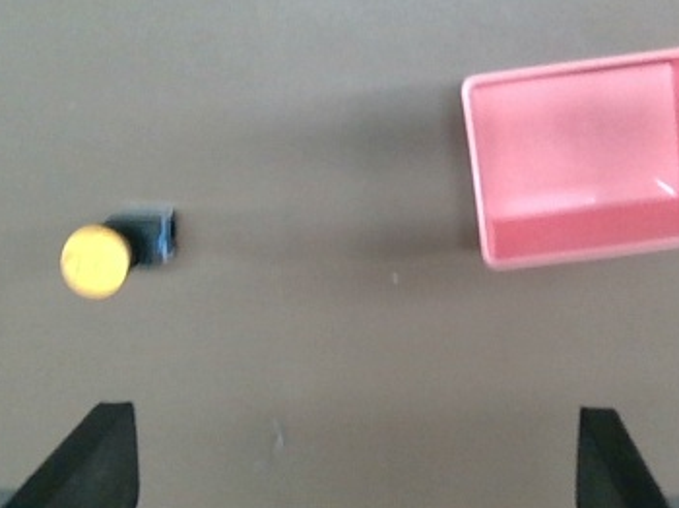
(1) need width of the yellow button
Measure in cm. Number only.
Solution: 3.8
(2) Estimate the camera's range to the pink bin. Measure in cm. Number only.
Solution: 48.6
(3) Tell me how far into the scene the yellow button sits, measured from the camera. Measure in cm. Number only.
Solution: 41.6
